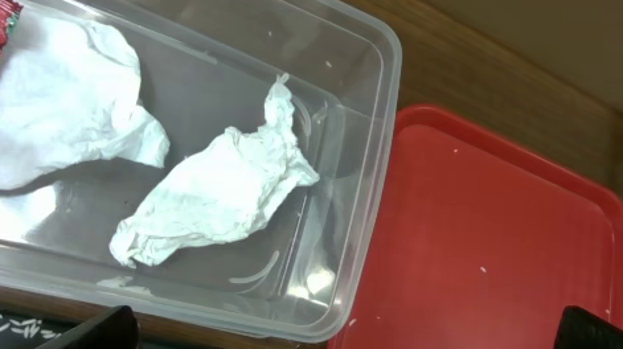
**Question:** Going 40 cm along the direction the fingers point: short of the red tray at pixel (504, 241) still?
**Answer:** No

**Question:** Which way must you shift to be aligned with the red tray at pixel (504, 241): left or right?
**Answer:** Right

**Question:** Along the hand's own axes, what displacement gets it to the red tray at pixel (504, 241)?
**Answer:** Right 13.9 cm, then down 15.0 cm, then forward 25.1 cm

